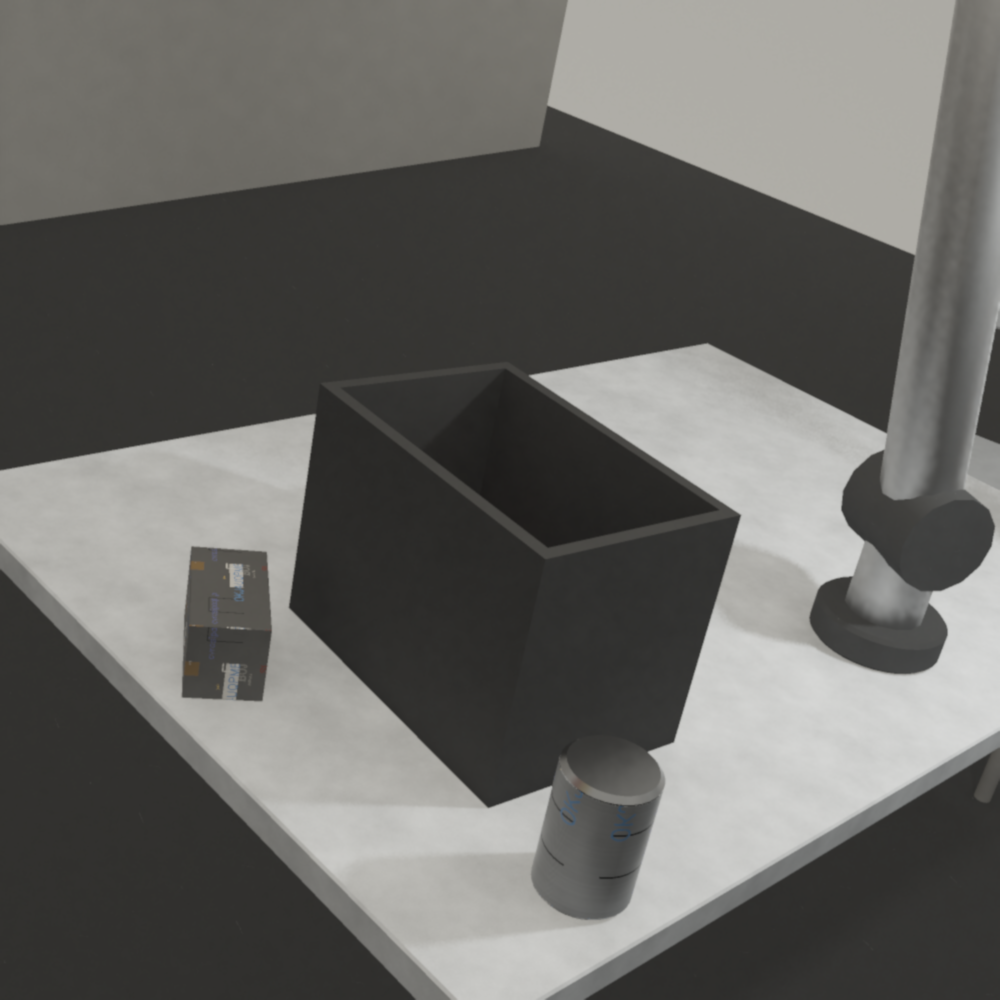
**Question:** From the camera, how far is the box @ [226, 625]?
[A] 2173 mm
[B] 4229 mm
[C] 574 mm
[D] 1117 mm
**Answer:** D

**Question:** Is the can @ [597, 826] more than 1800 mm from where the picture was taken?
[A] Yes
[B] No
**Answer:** B

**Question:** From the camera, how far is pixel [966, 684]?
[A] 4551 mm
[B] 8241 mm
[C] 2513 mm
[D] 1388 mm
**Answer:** D

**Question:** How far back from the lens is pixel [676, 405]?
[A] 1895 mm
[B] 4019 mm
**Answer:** A

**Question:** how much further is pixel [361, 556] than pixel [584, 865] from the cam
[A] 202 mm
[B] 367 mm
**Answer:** A

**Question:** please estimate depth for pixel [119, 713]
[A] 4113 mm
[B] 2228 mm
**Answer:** B

